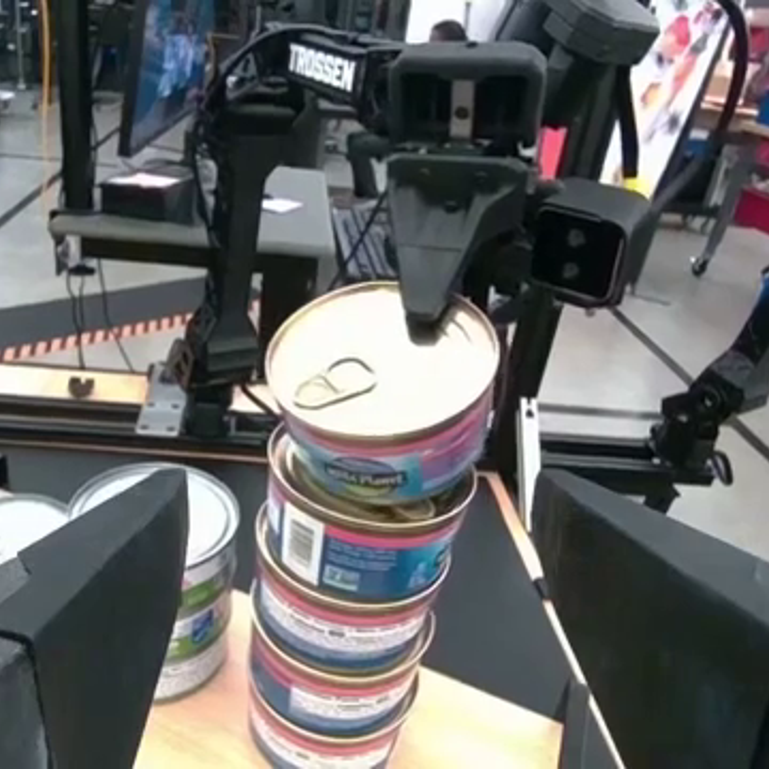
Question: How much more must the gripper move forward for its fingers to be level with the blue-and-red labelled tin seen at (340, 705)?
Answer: Around 13.9 cm to go.

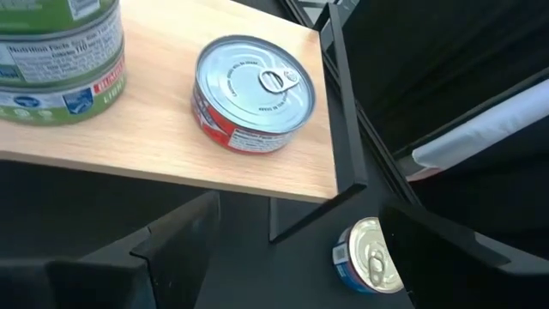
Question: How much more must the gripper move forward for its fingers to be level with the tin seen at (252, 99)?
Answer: Around 9.1 cm to go.

